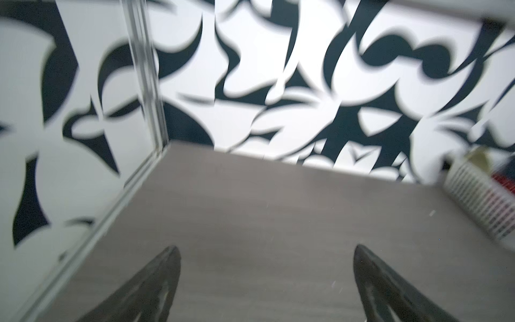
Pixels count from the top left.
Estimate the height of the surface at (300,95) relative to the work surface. 17.1 cm
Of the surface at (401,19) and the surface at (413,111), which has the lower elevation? the surface at (413,111)
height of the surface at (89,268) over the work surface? 0.0 cm
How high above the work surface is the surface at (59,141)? 11.6 cm
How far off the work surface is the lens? 31.3 cm
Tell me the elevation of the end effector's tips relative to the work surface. 21.8 cm
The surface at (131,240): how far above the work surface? 0.0 cm
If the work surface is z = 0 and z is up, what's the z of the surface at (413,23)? 35.0 cm
